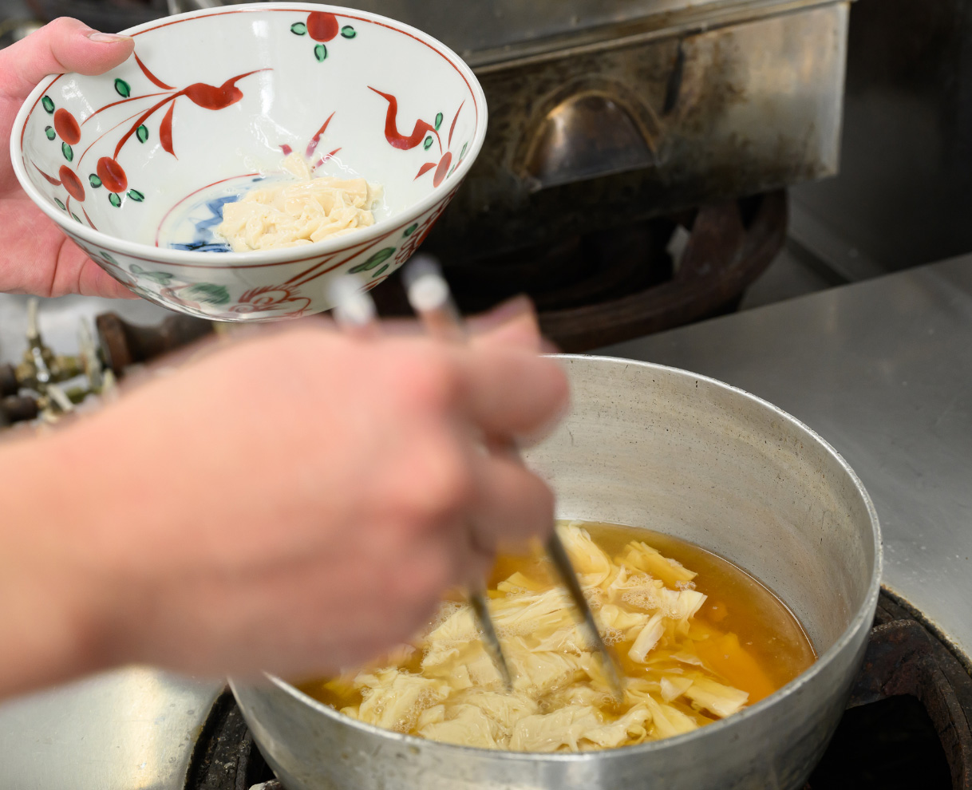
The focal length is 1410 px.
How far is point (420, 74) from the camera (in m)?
0.65
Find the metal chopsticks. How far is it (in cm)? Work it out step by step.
Pixel: (450, 327)
Edge pixels: (415, 258), (621, 697)
Size in pixels = √((621 - 415)² + (697 - 258)²) = 485 px
True size ≈ 15.2 cm
Depth = focal length · true size / size in pixels = 1410 · 15.2 / 485 = 44.2 cm
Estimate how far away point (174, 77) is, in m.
0.66
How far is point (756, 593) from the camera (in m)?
0.63
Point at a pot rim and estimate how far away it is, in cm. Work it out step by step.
Pixel: (709, 728)
Edge pixels: (233, 689), (875, 509)
Size in pixels = √((875 - 233)² + (689 - 509)²) = 667 px
True size ≈ 21.5 cm
Depth = focal length · true size / size in pixels = 1410 · 21.5 / 667 = 45.4 cm
